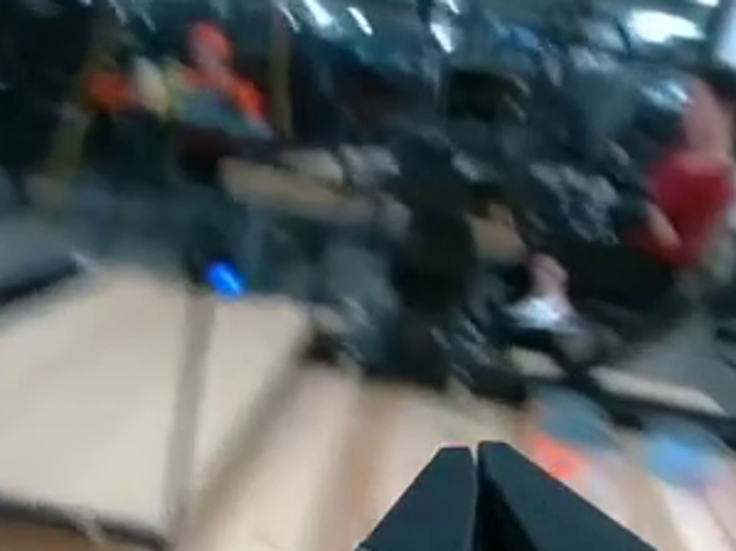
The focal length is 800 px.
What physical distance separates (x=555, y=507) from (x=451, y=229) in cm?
65.8

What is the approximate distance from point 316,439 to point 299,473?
6.4cm

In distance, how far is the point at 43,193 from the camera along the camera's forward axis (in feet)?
13.232

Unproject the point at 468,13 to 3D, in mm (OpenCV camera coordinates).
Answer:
(418, -1071, 3356)

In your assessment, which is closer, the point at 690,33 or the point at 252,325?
the point at 252,325

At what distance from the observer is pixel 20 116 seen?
13.080 feet

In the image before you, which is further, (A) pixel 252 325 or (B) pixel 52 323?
(A) pixel 252 325

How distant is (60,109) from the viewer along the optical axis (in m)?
3.913

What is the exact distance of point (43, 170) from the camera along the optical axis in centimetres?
401.9

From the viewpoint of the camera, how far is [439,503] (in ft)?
0.269

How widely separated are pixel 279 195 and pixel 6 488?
7.602 feet

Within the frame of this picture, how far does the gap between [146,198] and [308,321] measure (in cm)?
317.3

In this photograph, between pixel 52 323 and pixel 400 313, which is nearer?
pixel 52 323

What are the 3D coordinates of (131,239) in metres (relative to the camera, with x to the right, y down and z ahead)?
(-1.117, -0.162, 3.846)

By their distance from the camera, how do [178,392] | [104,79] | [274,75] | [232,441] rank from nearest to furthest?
1. [232,441]
2. [178,392]
3. [274,75]
4. [104,79]

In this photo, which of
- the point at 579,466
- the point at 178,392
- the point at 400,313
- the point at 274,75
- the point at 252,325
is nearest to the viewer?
the point at 178,392

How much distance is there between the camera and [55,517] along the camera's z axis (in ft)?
1.219

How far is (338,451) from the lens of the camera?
1.960 feet

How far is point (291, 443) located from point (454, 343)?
0.759 feet

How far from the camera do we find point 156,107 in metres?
3.714

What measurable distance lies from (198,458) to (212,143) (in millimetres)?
3341

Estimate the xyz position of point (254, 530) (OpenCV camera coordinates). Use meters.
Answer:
(-0.068, 0.153, 0.469)

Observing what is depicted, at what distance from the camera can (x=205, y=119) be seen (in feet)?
11.974
